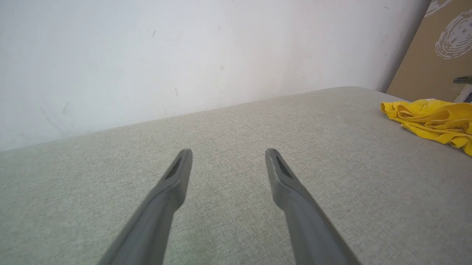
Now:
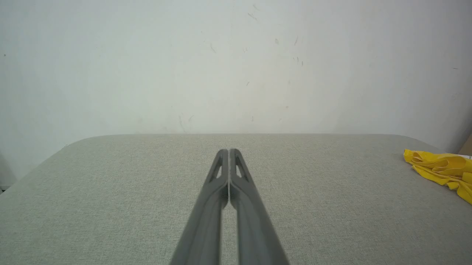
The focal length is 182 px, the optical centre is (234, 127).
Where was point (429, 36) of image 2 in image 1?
out of view
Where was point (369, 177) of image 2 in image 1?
[372, 156]
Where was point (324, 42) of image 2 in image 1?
out of view
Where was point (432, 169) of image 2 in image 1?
[425, 124]
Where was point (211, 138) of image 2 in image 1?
[95, 144]
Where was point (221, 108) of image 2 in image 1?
[118, 82]
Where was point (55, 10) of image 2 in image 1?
out of view
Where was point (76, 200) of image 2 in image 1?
out of view
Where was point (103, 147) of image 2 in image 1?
out of view
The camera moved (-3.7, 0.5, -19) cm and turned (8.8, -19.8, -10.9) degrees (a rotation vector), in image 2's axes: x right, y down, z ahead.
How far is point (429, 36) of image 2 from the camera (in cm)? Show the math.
In image 1: out of view, so can't triangulate
Depth ≈ 58.7 cm
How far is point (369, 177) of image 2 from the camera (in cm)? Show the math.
In image 1: (372, 156)
Lens distortion: small
Corrected for the turn = (372, 156) rotated by (-8.8, 19.8, 10.9) degrees = (512, 256)
Shift in x = 512 - 369 = 143 px
Pixels from centre = 512 - 234 = 278 px
Depth = (focal length · move right - pixels from centre · move ahead) / shift = (182 · (-3.7) - 278 · (-19)) / 143 = (-673.4 - (-5282)) / 143 = 4608.6 / 143 = 32.2 cm
